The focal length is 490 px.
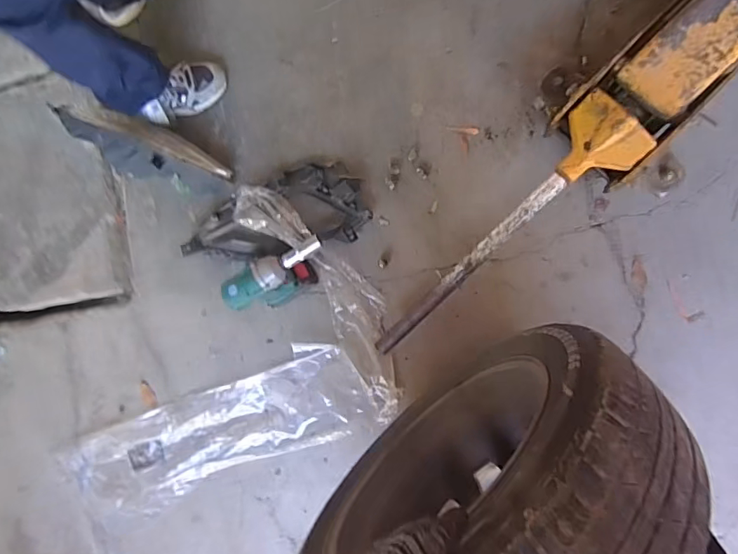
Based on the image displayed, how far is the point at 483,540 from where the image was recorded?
0.459 metres

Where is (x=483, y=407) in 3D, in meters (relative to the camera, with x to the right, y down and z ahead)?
(0.208, 0.237, 0.892)

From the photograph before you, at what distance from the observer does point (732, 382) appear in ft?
3.316

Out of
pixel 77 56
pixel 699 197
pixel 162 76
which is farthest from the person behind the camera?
pixel 162 76

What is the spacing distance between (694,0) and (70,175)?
1.404 metres

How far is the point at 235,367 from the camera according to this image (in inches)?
46.66

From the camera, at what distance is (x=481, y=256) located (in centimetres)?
94.6

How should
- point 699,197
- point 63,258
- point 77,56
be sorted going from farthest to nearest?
point 63,258
point 699,197
point 77,56

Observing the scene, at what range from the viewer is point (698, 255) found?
1004 mm

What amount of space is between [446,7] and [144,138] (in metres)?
0.743

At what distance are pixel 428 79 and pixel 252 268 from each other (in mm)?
587

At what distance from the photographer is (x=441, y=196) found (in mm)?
1091

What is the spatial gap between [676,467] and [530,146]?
2.341 ft

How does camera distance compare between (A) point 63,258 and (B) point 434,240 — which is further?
(A) point 63,258

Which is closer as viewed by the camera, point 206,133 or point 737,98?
point 737,98

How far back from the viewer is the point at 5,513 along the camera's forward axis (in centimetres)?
133.3

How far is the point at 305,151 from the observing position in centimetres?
114.0

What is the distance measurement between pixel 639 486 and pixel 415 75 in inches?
36.03

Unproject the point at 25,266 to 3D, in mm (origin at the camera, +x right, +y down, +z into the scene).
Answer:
(-883, -27, 1262)

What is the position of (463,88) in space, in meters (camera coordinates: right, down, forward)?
(0.209, -0.417, 1.088)

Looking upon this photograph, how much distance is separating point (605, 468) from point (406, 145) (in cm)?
80.0

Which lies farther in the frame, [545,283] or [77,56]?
[545,283]

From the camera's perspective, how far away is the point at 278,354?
1.163 metres
